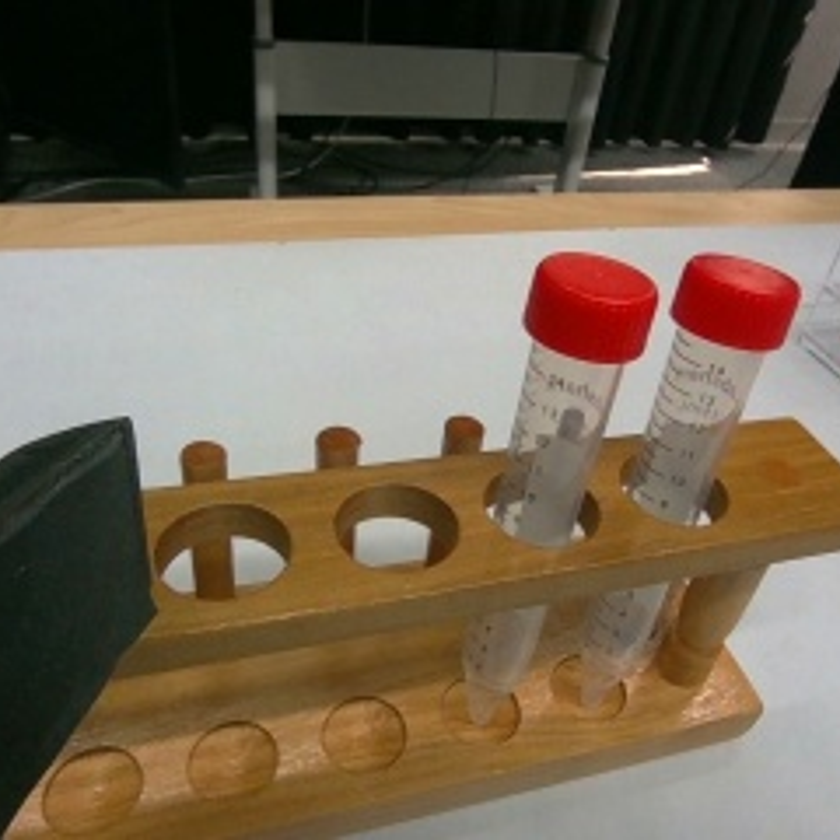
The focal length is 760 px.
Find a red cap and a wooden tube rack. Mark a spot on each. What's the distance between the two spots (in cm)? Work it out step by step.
Red cap: at (589, 302), depth ~ 11.9 cm
Wooden tube rack: at (278, 726), depth ~ 18.1 cm
Difference in the image plane ~ 11.1 cm
Depth difference = 18.1 - 11.9 = 6.2 cm
Straight-line distance = sqrt(difference in the image plane**2 + depth difference**2) = sqrt(11.1**2 + 6.2**2) = 12.7 cm
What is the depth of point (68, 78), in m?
1.606
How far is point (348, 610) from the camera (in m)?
0.126
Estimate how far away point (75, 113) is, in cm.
164.7
